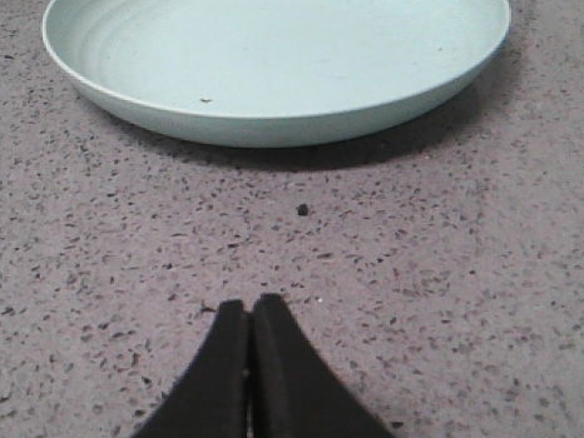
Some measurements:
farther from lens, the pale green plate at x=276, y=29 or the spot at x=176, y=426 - The pale green plate at x=276, y=29
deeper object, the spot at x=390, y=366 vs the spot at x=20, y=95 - The spot at x=20, y=95
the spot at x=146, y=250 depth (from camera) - 189 mm
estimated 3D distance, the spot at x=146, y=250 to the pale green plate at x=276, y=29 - 154 mm
